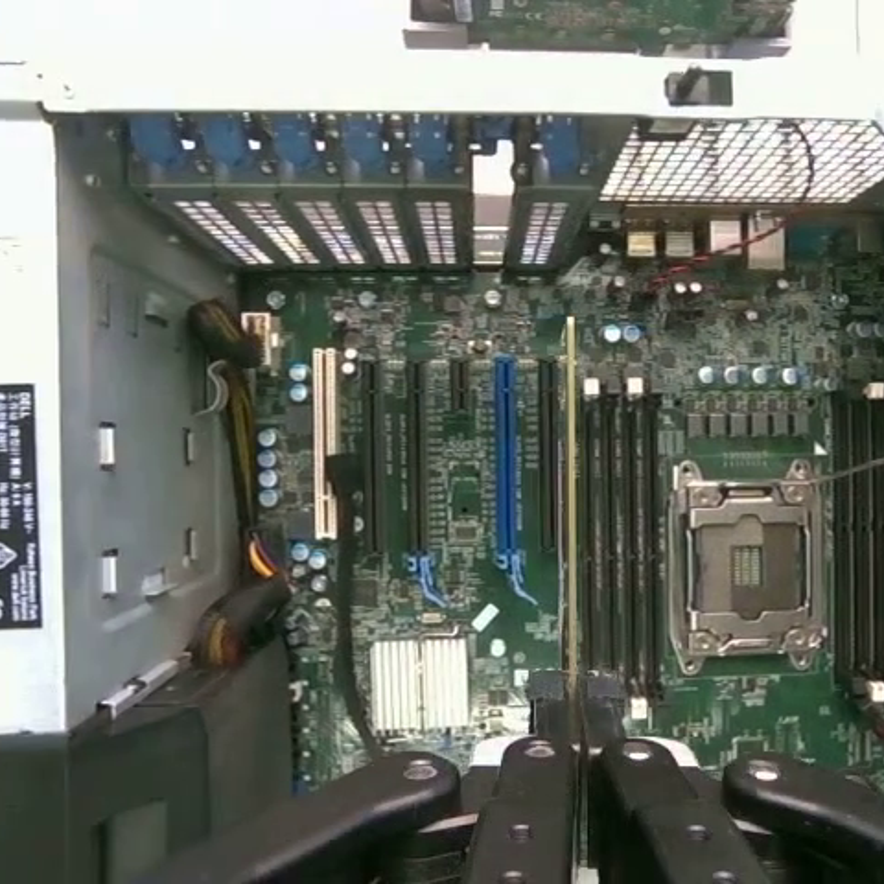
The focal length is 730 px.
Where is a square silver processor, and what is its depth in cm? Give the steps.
Position in the image: (743, 538)
Edge pixels: (743, 483), (749, 654)
Span in pixels = √((749 − 743)² + (654 − 483)²) = 171 px
Real span ≈ 8.2 cm
Depth = focal length × real span / span in pixels = 730 × 8.2 / 171 = 35.0 cm
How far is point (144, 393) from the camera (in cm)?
24.3
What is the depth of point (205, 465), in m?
0.296
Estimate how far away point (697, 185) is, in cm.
29.4
